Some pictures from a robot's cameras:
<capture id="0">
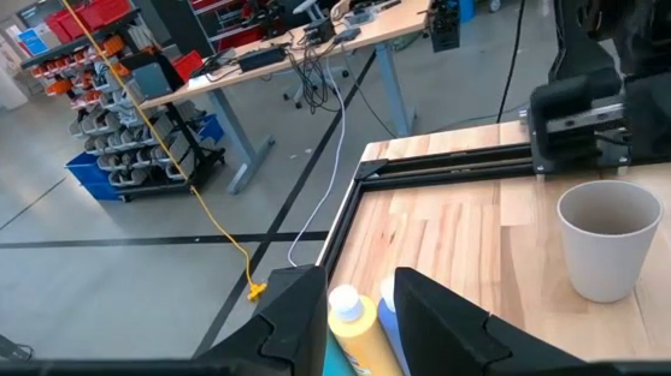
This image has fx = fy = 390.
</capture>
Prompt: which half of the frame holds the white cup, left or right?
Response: right

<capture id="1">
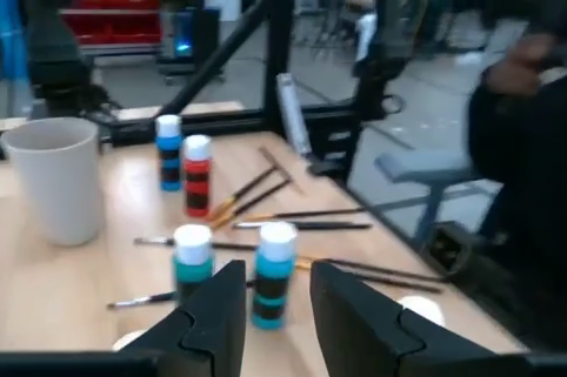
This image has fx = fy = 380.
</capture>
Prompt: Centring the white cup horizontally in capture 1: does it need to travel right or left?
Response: right

